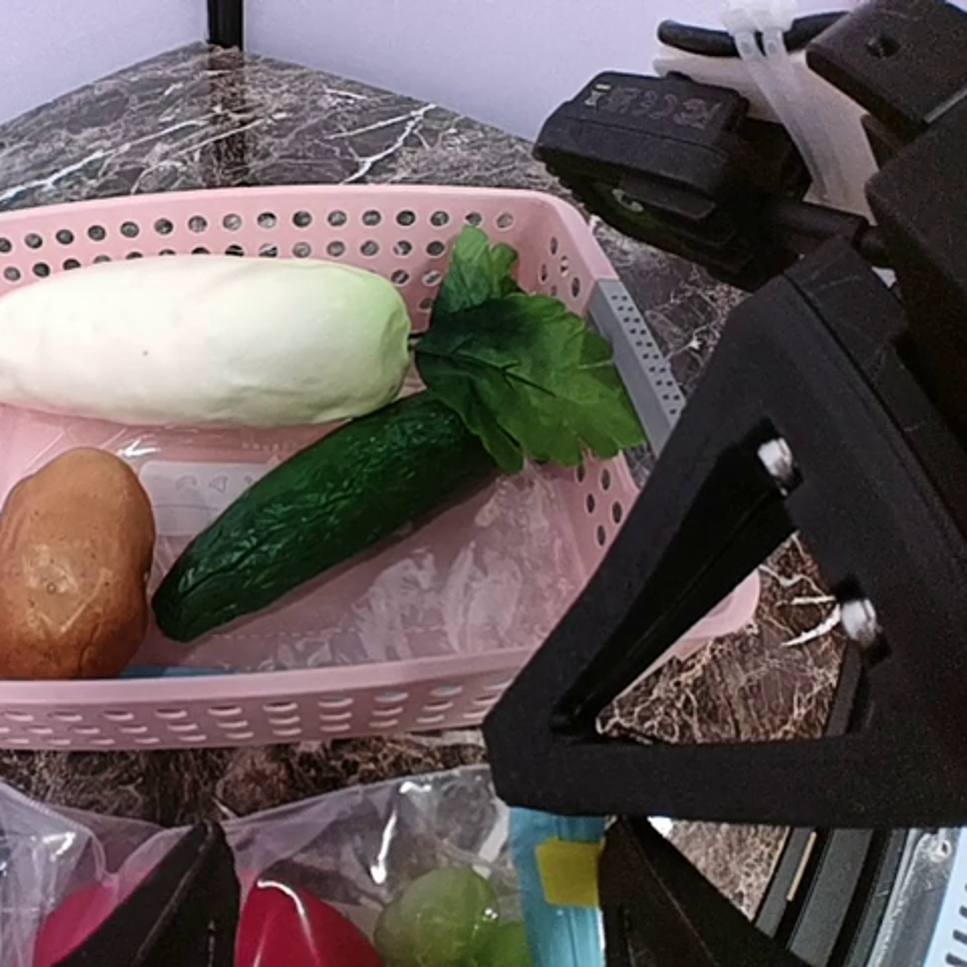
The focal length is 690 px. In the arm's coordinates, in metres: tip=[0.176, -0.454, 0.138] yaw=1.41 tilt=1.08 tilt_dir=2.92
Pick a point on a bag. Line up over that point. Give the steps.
Bag: at (361, 849)
Going straight down, the gripper lands at: (374, 899)
Gap right in the image ≈ -0.005 m
Gap up in the image ≈ 0.016 m
Image right, in the arm's axes = (cos(yaw), sin(yaw)) = (cos(1.41), sin(1.41)) = (0.160, 0.987)
Image up, in the arm's axes = (-sin(yaw), cos(yaw)) = (-0.987, 0.160)
Move = gap right * image right + gap up * image up = -0.005 * (0.160, 0.987) + 0.016 * (-0.987, 0.160) = (-0.017, -0.002) m
New position = tip + move = (0.176, -0.454) + (-0.017, -0.002) = (0.159, -0.456) m
Length of the move = sqrt((-0.017)^2 + (-0.002)^2) = 0.017 m
Lined up before the move (within 0.02 m)? 0.017 < 0.02, so yes
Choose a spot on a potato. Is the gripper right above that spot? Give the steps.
Potato: at (65, 561)
Going straight down, the gripper lands at: (374, 899)
Gap right in the image ≈ -0.095 m
Gap up in the image ≈ 0.082 m
Image right, in the arm's axes = (cos(yaw), sin(yaw)) = (cos(1.41), sin(1.41)) = (0.160, 0.987)
Image up, in the arm's axes = (-sin(yaw), cos(yaw)) = (-0.987, 0.160)
Move = gap right * image right + gap up * image up = -0.095 * (0.160, 0.987) + 0.082 * (-0.987, 0.160) = (-0.096, -0.081) m
New position = tip + move = (0.176, -0.454) + (-0.096, -0.081) = (0.080, -0.535) m
Length of the move = sqrt((-0.096)^2 + (-0.081)^2) = 0.126 m
Lined up (within 0.02 m)? 0.126 >= 0.02, so no
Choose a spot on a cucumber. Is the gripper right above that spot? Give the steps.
Cucumber: at (321, 514)
Going straight down, the gripper lands at: (374, 899)
Gap right in the image ≈ -0.022 m
Gap up in the image ≈ 0.120 m
Image right, in the arm's axes = (cos(yaw), sin(yaw)) = (cos(1.41), sin(1.41)) = (0.160, 0.987)
Image up, in the arm's axes = (-sin(yaw), cos(yaw)) = (-0.987, 0.160)
Move = gap right * image right + gap up * image up = -0.022 * (0.160, 0.987) + 0.120 * (-0.987, 0.160) = (-0.122, -0.003) m
New position = tip + move = (0.176, -0.454) + (-0.122, -0.003) = (0.054, -0.457) m
Length of the move = sqrt((-0.122)^2 + (-0.003)^2) = 0.122 m
Lined up (within 0.02 m)? 0.122 >= 0.02, so no
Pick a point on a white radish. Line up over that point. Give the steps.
White radish: at (180, 339)
Going straight down, the gripper lands at: (374, 899)
Gap right in the image ≈ -0.074 m
Gap up in the image ≈ 0.165 m
Image right, in the arm's axes = (cos(yaw), sin(yaw)) = (cos(1.41), sin(1.41)) = (0.160, 0.987)
Image up, in the arm's axes = (-sin(yaw), cos(yaw)) = (-0.987, 0.160)
Move = gap right * image right + gap up * image up = -0.074 * (0.160, 0.987) + 0.165 * (-0.987, 0.160) = (-0.175, -0.047) m
New position = tip + move = (0.176, -0.454) + (-0.175, -0.047) = (0.001, -0.501) m
Length of the move = sqrt((-0.175)^2 + (-0.047)^2) = 0.181 m
Lined up before the move (within 0.02 m)? 0.181 >= 0.02, so no
